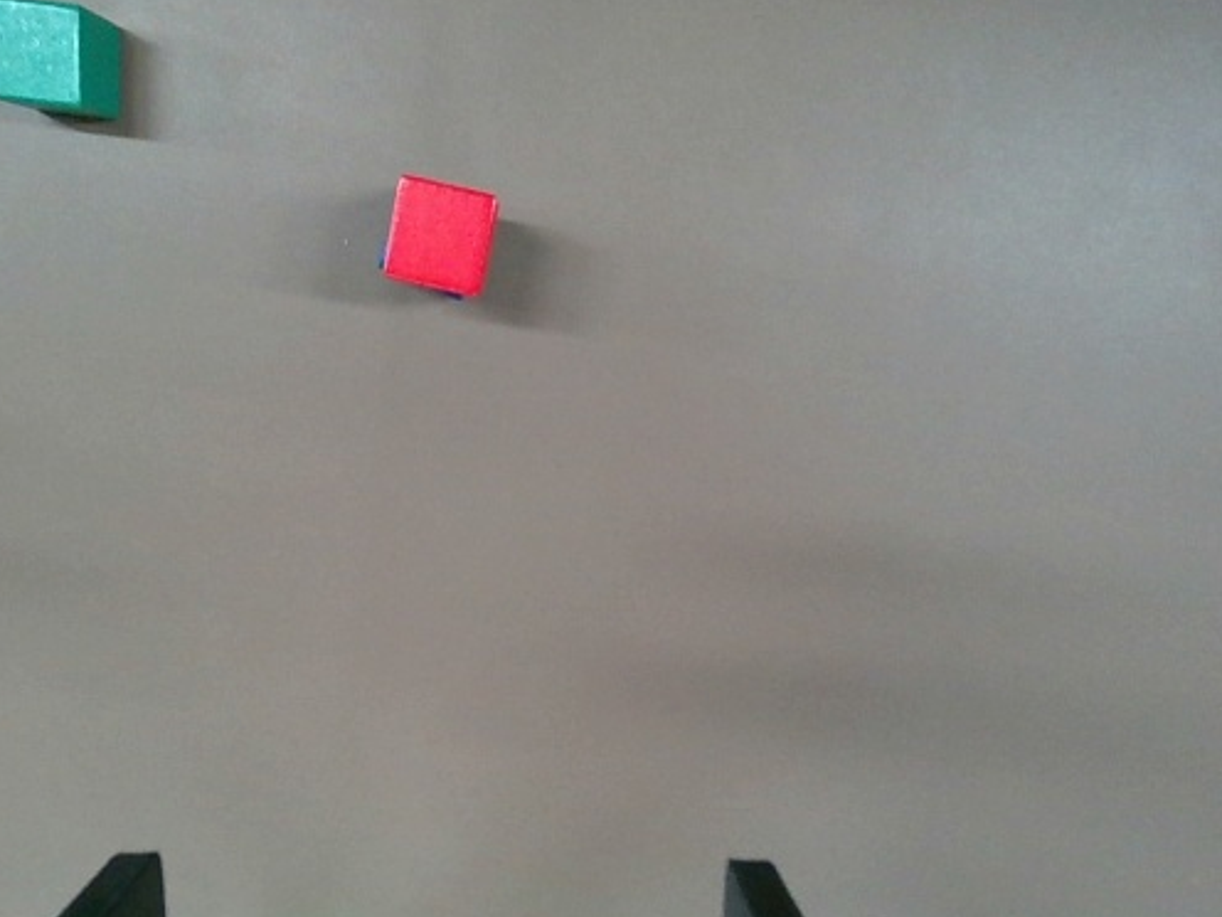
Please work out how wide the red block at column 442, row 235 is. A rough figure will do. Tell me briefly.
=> Edge to edge, the red block at column 442, row 235 spans 5 cm.
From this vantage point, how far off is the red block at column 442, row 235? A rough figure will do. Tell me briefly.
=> Looking through the camera, the red block at column 442, row 235 is about 47 cm away.
